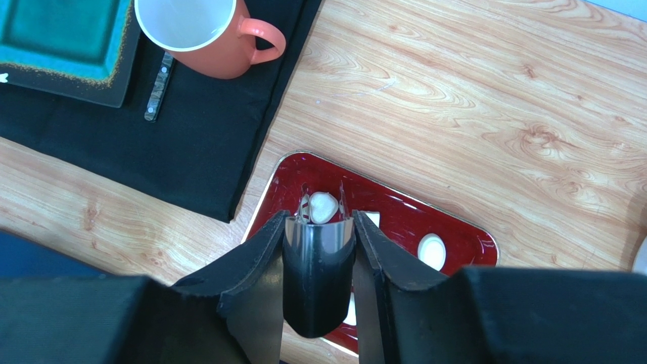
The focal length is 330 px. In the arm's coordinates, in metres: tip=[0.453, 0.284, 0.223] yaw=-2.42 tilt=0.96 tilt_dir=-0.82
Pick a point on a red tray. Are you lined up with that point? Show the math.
Red tray: at (412, 219)
Spot straight below the gripper: (317, 218)
Error right in the picture ≈ 0.085 m
Error up in the picture ≈ -0.008 m
Picture right, in the arm's axes = (cos(yaw), sin(yaw)) = (cos(-2.42), sin(-2.42)) = (-0.751, -0.661)
Picture up, in the arm's axes = (-sin(yaw), cos(yaw)) = (0.661, -0.751)
Move = error right · picture right + error up · picture up = 0.085 · (-0.751, -0.661) + (-0.008) · (0.661, -0.751) = (-0.069, -0.050) m
Target = tip + move = (0.453, 0.284) + (-0.069, -0.050) = (0.384, 0.234) m
Distance to move = √((-0.069)² + (-0.050)²) = 0.085 m
Lined up (within 0.02 m)? 0.085 ≥ 0.02, so no
